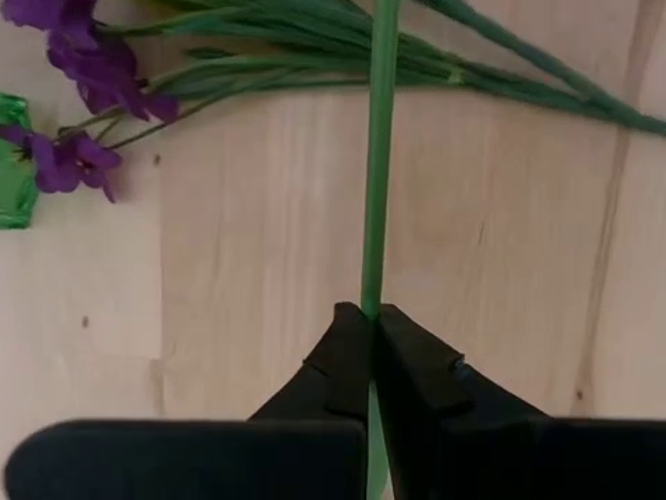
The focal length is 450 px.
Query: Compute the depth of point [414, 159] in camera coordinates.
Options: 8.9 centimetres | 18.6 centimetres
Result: 18.6 centimetres
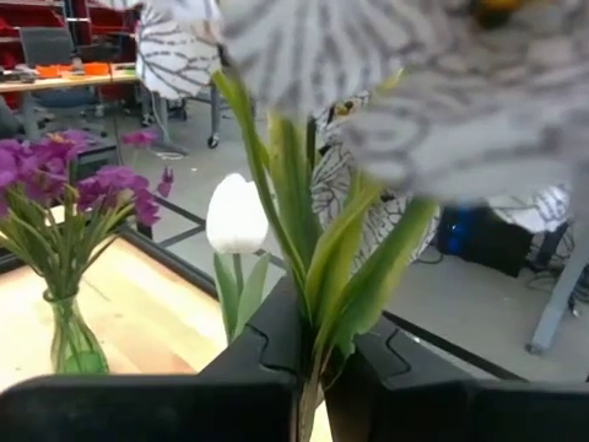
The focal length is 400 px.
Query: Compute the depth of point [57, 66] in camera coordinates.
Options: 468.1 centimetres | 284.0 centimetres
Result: 284.0 centimetres
